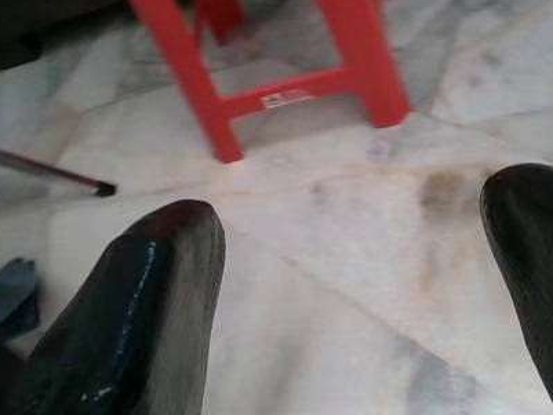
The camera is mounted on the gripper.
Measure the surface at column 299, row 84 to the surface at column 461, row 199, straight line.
~285 millimeters
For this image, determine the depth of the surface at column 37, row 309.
~956 millimeters
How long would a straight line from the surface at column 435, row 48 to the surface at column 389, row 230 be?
~337 millimeters
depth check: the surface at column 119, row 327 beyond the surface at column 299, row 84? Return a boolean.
False
